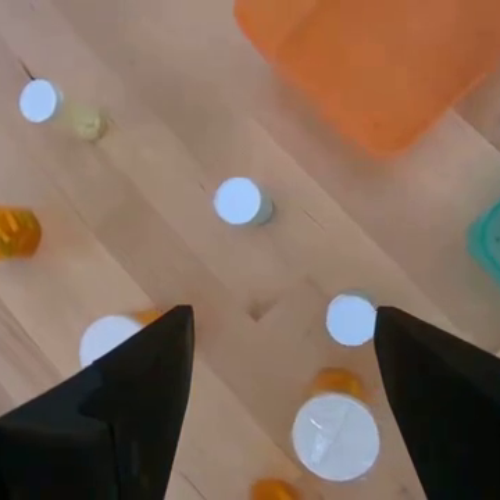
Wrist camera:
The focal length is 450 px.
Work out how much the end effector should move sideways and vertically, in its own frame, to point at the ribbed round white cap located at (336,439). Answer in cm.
In the gripper's frame, pointing the fingers straight at the ribbed round white cap located at (336,439) calls for a shift of 3.4cm right and 12.1cm down.
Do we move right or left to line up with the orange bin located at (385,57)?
Right, no doubt.
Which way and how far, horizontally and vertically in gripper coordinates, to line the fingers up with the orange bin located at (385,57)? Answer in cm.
Aligning the claw with the orange bin located at (385,57) in the gripper's frame takes 7.7cm right and 7.0cm up.
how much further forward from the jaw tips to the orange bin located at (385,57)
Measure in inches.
Around 8.8in to go.
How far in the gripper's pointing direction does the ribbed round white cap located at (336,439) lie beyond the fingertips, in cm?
The ribbed round white cap located at (336,439) is 9.1cm ahead.
